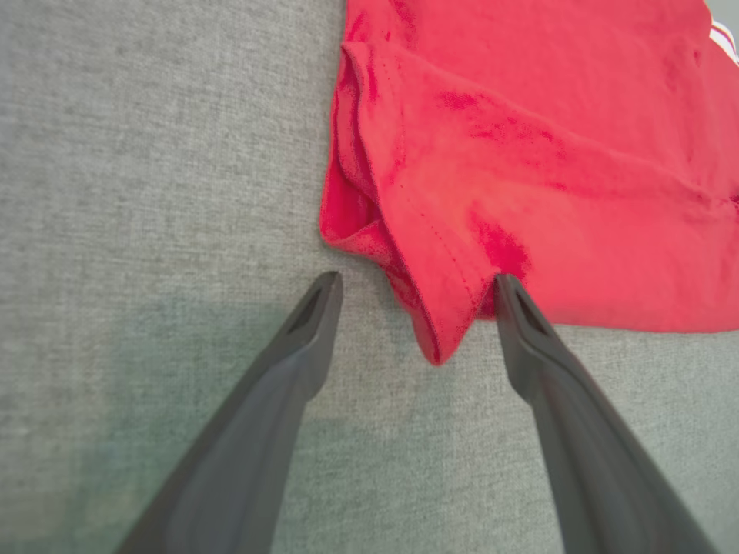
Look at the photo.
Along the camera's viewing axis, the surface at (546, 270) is 138 mm out.
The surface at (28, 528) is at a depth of 83 mm.
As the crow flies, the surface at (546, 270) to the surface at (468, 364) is 48 mm.
